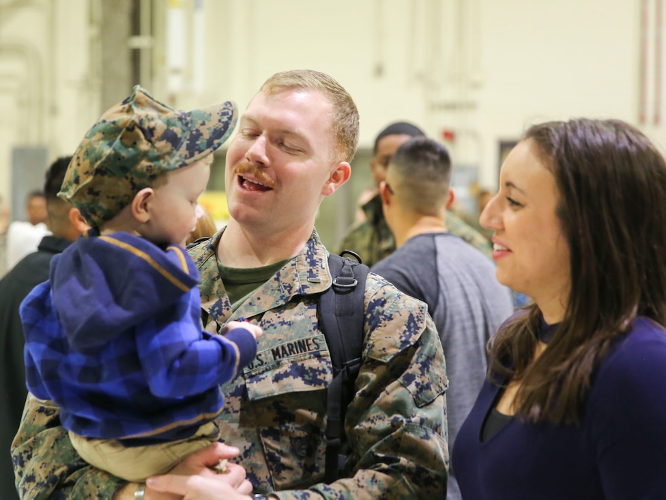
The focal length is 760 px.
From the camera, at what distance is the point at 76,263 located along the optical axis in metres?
1.35

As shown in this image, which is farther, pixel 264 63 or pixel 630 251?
pixel 264 63

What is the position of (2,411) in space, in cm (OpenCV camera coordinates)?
(-129, 63, 301)

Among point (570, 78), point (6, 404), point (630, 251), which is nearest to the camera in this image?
point (630, 251)

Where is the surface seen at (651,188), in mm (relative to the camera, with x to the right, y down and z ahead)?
(546, -105, 1301)

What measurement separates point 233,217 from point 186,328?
45 centimetres

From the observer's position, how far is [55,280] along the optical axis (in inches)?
53.1

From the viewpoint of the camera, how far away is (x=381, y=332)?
5.06ft

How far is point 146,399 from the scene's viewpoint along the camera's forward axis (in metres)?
1.31

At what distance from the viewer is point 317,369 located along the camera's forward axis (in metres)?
1.54

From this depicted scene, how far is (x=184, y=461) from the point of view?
1389 mm

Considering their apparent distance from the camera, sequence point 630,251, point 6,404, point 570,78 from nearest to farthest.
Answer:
point 630,251
point 6,404
point 570,78

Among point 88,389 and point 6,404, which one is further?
point 6,404

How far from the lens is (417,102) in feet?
28.2

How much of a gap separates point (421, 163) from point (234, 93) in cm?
578

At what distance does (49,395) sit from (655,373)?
1.03 m

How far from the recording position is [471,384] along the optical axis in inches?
116

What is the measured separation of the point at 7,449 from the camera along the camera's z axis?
297cm

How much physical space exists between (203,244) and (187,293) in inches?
17.7

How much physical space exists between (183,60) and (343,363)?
7185 millimetres

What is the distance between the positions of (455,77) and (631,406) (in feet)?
25.1

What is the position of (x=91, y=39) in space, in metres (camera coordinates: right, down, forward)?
(-2.71, -2.36, 8.65)

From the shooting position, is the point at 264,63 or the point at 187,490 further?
the point at 264,63
